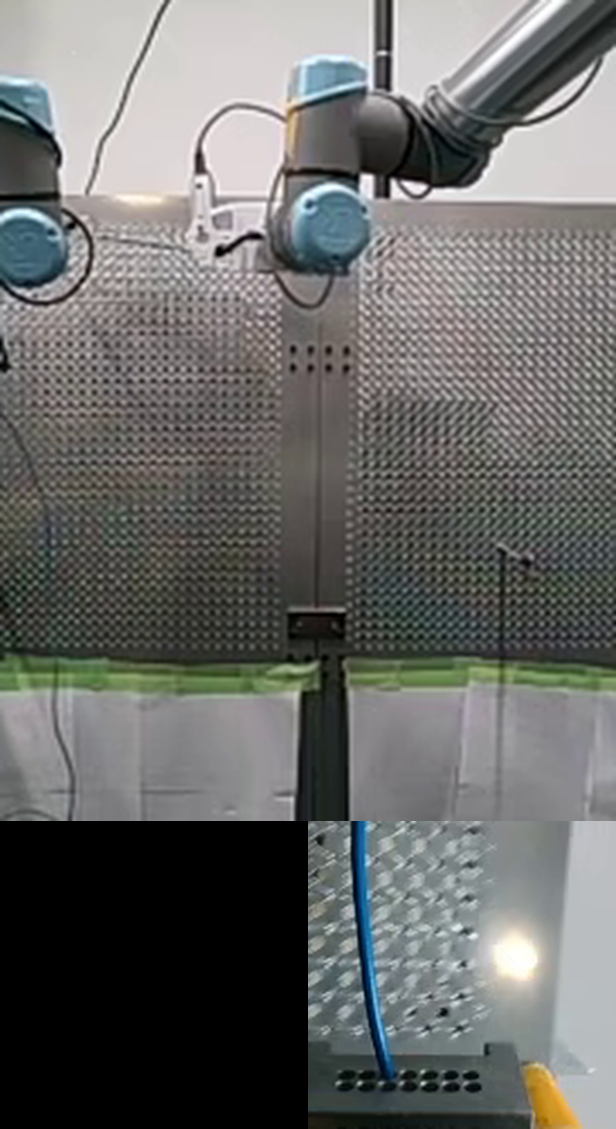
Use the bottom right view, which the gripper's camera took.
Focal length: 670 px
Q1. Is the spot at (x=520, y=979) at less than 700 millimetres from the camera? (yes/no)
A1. Yes

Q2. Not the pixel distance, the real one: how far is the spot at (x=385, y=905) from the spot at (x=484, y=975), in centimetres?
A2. Approximately 7.4 centimetres.

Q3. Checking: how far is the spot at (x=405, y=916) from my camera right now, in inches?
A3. Approximately 15.9 inches.

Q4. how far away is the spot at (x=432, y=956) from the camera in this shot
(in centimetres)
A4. Around 40.9 centimetres.

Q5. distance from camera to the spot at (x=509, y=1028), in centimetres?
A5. That's 42.5 centimetres.

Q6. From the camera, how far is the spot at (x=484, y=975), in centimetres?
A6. Roughly 41.8 centimetres from the viewpoint.

